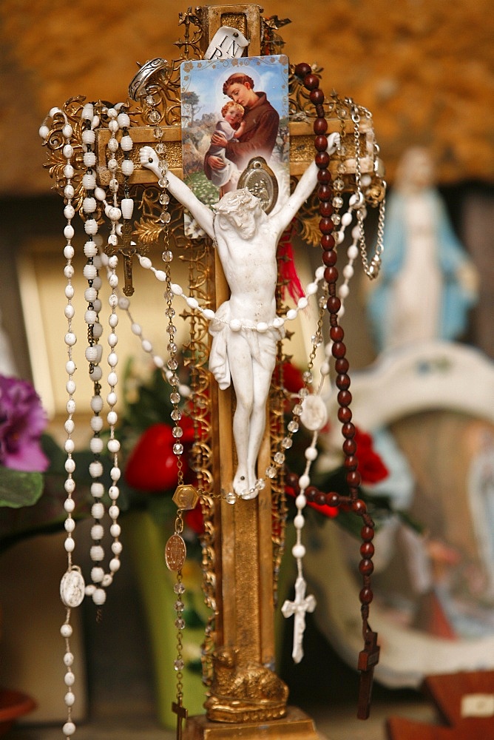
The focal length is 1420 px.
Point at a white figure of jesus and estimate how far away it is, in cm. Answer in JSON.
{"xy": [246, 302], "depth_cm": 73.7}
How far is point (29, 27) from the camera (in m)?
0.986
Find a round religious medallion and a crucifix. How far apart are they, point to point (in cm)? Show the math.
Round religious medallion: pixel (260, 183), depth ≈ 74.9 cm
Crucifix: pixel (299, 615), depth ≈ 76.6 cm
Gap across the image ≈ 23.1 cm
Depth gap = 76.6 − 74.9 = 1.7 cm
Total distance = √(gap across the image² + depth gap²) = √(23.1² + 1.7²) = 23.2 cm
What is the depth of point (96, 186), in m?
0.743
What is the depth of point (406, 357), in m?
0.989
